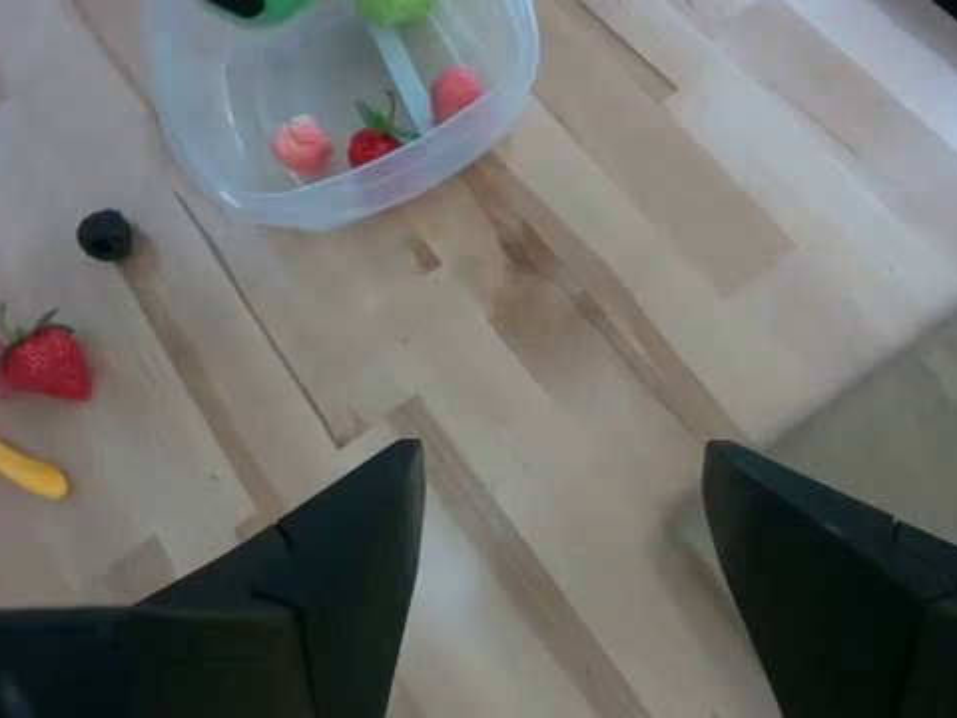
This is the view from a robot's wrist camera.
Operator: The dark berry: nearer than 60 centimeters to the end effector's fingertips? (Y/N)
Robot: Y
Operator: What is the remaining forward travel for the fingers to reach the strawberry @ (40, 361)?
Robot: That'd be 17.2 centimeters.
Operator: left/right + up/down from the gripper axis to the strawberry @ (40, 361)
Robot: Go 22.5 centimeters to the left and 4.6 centimeters down.
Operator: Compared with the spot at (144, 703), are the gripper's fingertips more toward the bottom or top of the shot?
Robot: The gripper's fingertips are closer to the top edge than the spot at (144, 703).
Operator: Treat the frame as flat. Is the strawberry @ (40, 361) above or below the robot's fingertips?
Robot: In the frame, the strawberry @ (40, 361) is above the robot's fingertips.
